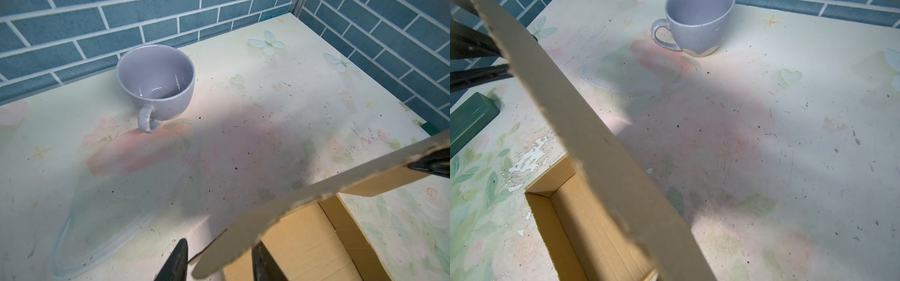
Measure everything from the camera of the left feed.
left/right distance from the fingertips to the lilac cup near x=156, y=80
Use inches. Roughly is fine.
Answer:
5 in to the left
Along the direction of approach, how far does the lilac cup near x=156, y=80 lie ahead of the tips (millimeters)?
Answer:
278 mm
